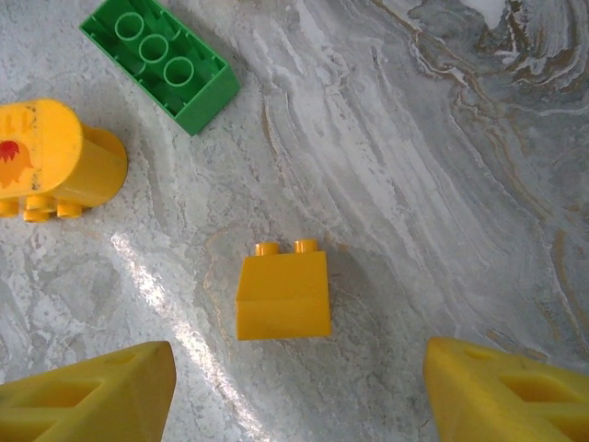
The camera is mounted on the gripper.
Suppose the small green brick at [179, 71] is pushed on its right side, camera view. Does it slide toward the orange lego at [282, 295]? -> No
Would choosing the orange lego at [282, 295] be an error if the request was for whichever of the orange lego at [282, 295] and the small green brick at [179, 71] is further left in the image? -> Yes
